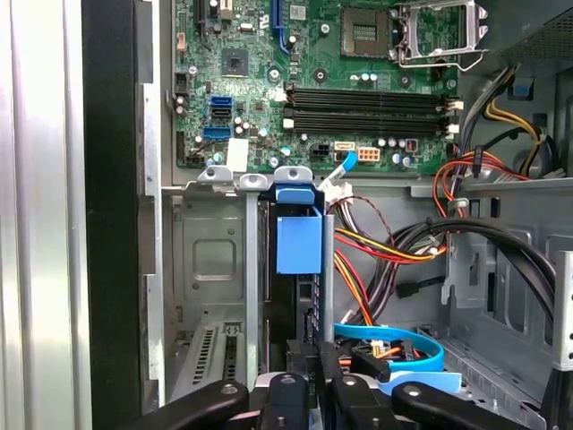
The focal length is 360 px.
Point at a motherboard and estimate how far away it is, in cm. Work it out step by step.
Pixel: (285, 82)
Endpoints: (174, 84), (456, 87)
Apparent span = sqrt((456 - 174)^2 + (87 - 84)^2) = 282 px
True span: about 24.4 cm
Depth = focal length * true span / apparent span = 360 * 24.4 / 282 = 31.1 cm
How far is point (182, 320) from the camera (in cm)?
31.0
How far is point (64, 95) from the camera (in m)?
0.294
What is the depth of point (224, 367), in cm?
22.8
